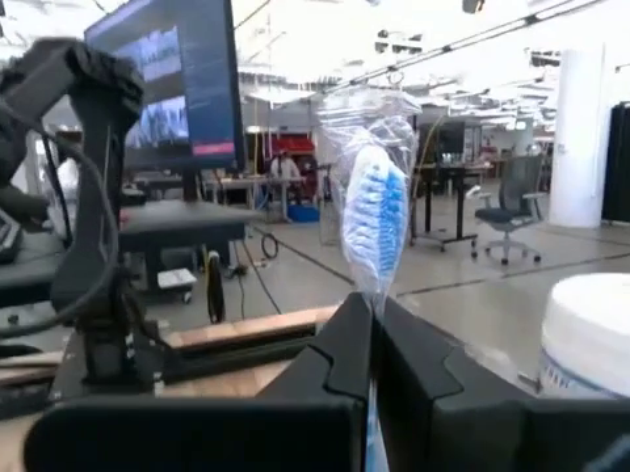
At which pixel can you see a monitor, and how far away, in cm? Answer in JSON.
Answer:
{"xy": [171, 83], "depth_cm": 97.3}

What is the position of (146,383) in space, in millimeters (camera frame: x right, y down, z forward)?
(-207, 182, 527)

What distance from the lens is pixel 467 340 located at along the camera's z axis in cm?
264.3

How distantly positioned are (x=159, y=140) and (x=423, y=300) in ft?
8.885

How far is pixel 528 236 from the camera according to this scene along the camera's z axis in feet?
17.250

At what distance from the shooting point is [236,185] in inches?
228.83

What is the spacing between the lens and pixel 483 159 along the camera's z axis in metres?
5.318

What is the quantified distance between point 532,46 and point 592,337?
6504 millimetres

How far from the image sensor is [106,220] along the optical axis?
0.505 meters

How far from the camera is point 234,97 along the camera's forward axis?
33.79 inches

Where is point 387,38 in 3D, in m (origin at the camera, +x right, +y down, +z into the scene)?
(1.022, -2.766, 5.929)

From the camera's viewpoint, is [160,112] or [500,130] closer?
[160,112]

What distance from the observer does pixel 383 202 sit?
10.6 cm

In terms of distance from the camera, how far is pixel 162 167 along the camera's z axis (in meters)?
1.068

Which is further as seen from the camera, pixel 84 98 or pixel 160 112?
pixel 160 112

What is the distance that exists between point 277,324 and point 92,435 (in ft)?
2.239

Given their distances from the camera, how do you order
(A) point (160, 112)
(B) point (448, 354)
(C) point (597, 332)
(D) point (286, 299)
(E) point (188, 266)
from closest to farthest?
1. (B) point (448, 354)
2. (C) point (597, 332)
3. (A) point (160, 112)
4. (D) point (286, 299)
5. (E) point (188, 266)

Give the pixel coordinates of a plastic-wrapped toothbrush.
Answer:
(370,224)

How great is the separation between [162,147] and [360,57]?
5564mm
